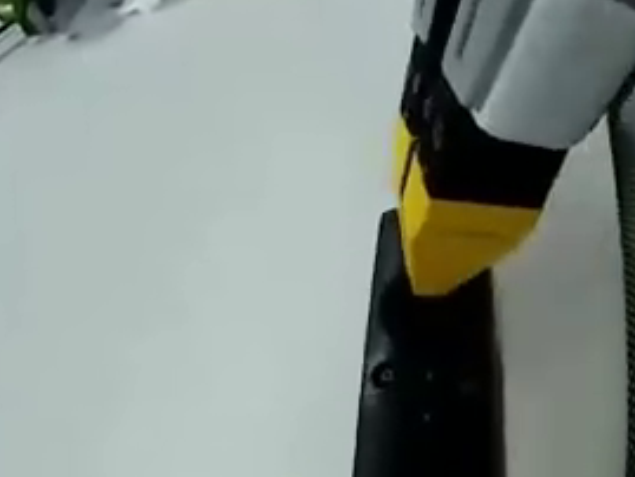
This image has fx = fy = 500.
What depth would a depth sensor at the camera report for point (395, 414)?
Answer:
Maybe 4.9in.
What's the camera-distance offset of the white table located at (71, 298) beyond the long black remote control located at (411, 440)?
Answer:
by 3.4in
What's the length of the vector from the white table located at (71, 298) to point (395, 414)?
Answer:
Just about 6.1in.
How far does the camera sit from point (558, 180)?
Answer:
Somewhere near 7.7in.
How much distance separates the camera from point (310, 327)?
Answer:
I'd estimate 6.7in.
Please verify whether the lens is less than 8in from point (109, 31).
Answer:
no
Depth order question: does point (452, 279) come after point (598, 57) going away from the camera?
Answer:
yes
